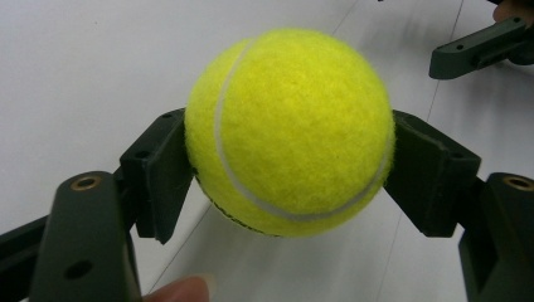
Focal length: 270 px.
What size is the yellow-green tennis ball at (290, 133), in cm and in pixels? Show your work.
Actual size ≈ 6.2 cm
Endpoints: (258, 36), (323, 231)
Size in pixels = √((323 - 258)² + (231 - 36)²) = 206 px
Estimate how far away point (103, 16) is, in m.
0.185
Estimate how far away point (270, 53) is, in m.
0.078
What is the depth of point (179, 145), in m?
0.093
